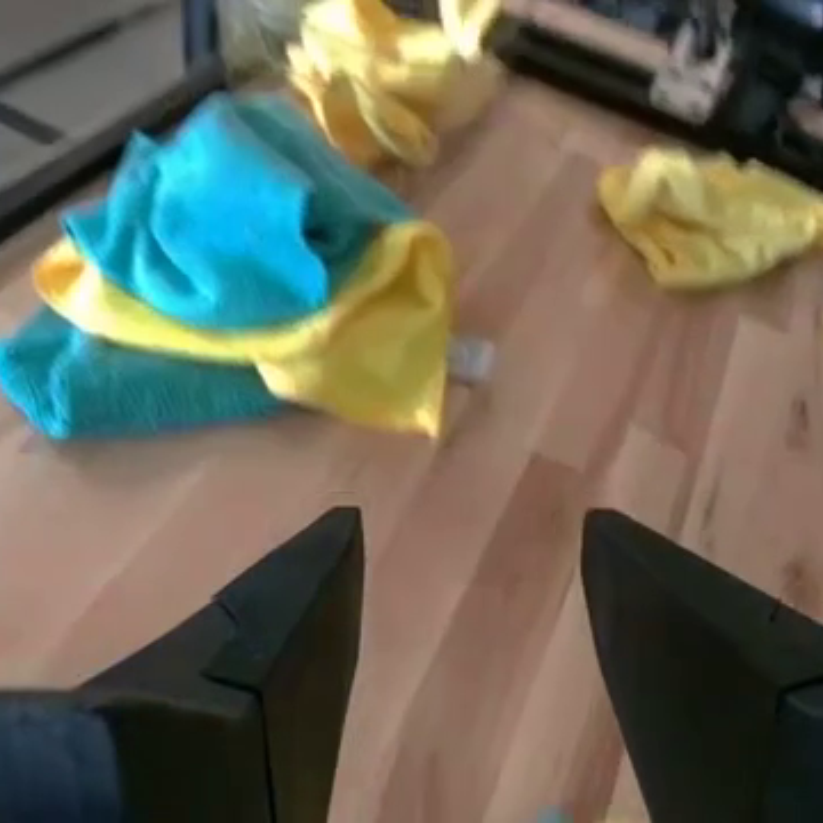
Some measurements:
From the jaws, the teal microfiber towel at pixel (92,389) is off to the left as seen in the photo.
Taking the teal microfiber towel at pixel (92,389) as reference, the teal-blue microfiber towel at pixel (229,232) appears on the right side in the photo.
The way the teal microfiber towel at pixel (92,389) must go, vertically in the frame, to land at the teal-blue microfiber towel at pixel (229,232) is up.
